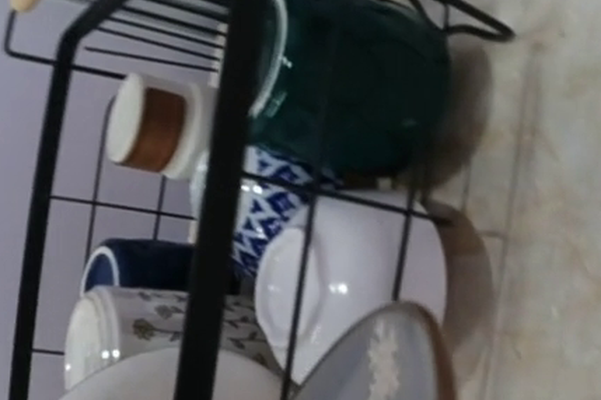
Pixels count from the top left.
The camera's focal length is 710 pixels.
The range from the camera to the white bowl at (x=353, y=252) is 0.31m.
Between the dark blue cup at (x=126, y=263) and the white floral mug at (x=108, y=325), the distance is 0.09m.
